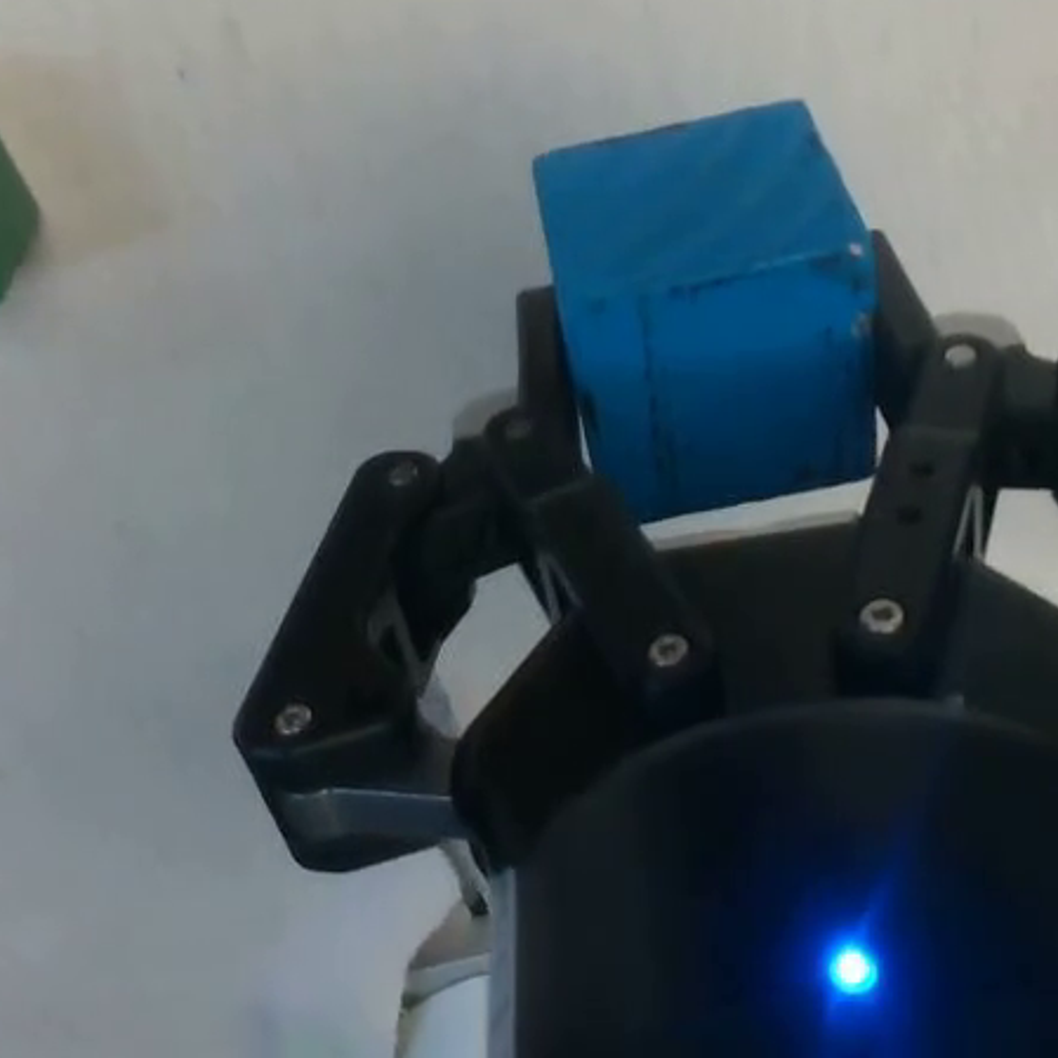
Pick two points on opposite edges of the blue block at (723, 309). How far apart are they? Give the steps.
True size ≈ 4.1 cm
Edge pixels: (565, 341), (872, 280)
Size in the image = sqrt((872 - 565)^2 + (341 - 280)^2) = 313 px
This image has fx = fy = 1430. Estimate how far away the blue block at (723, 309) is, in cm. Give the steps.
Depth = focal length * true size / size in the image = 1430 * 4.1 / 313 = 18.7 cm
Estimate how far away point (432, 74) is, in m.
0.381
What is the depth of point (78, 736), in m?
0.535
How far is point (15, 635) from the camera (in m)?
0.501
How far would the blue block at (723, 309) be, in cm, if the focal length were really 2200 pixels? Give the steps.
Depth = focal length * true size / size in the image = 2200 * 4.1 / 313 = 28.8 cm
